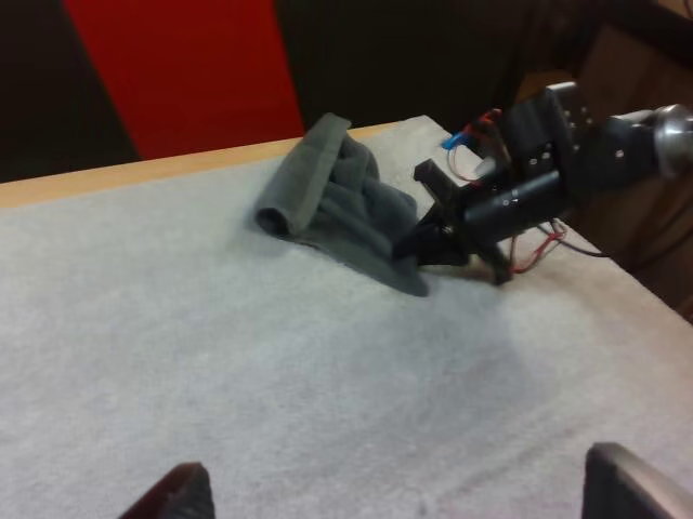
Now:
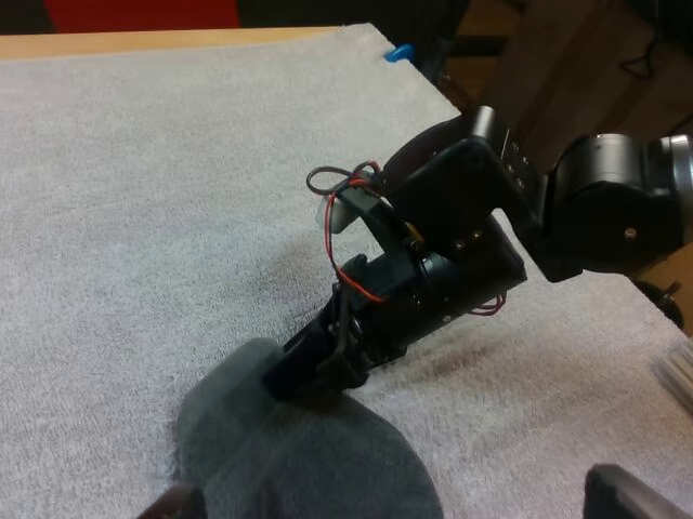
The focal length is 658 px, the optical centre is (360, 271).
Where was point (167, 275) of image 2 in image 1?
[250, 377]
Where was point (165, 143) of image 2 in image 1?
[242, 251]
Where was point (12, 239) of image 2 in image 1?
[109, 355]
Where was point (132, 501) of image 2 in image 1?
out of view
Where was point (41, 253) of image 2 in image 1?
[136, 366]
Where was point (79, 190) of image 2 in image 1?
[167, 304]
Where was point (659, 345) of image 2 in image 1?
out of view
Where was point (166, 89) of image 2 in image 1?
[240, 201]
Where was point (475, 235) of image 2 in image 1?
moved
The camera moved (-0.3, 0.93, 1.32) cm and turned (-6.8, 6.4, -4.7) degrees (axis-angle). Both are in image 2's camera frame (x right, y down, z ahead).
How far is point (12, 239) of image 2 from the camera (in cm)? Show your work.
Same point in image 1: (109, 355)
Lens distortion: small
Corrected for the turn = (109, 355) rotated by (6.8, -6.4, 4.7) degrees = (19, 254)
Shift in y = 254 - 239 = 15 px
Pixels from centre = 254 - 271 = -17 px
Depth = (focal length × move down - pixels from centre × move ahead) / shift = (658 × 0.93 - (-17) × 1.32) / 15 = (611.94 - (-22.44)) / 15 = 634.38 / 15 = 42.3 cm
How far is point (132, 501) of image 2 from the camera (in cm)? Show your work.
Same point in image 1: out of view, so can't triangulate
Depth by eye ≈ 35.2 cm
